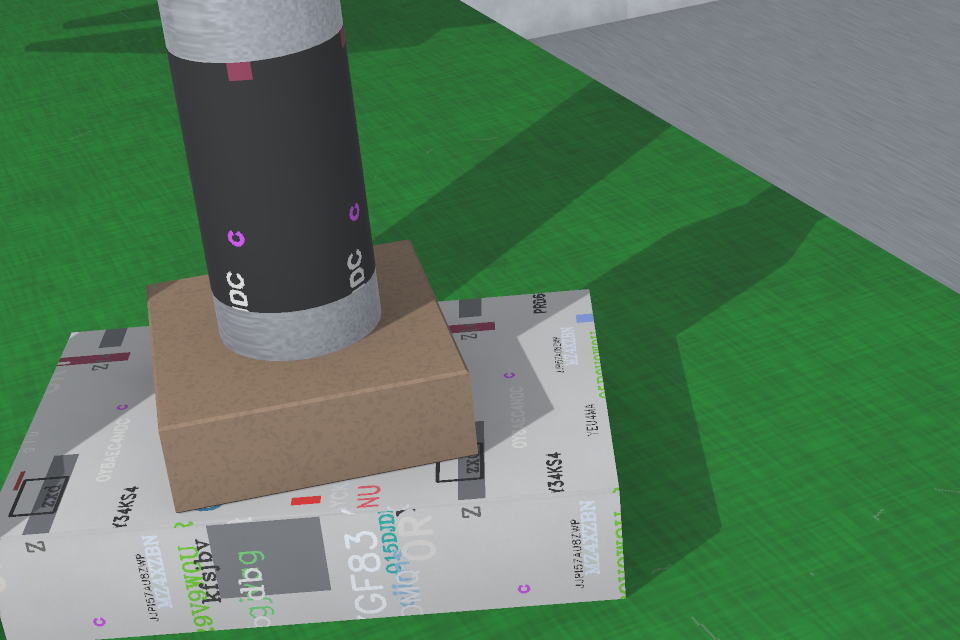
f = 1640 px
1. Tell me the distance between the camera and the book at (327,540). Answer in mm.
436 millimeters.
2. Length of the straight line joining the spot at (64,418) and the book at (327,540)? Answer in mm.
Around 103 millimeters.
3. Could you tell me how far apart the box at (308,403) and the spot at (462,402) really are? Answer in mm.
The distance is about 42 millimeters.
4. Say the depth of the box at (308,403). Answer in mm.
About 431 millimeters.
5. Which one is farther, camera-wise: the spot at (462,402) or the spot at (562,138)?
I think the spot at (562,138).
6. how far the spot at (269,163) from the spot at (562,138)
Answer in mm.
About 338 millimeters.
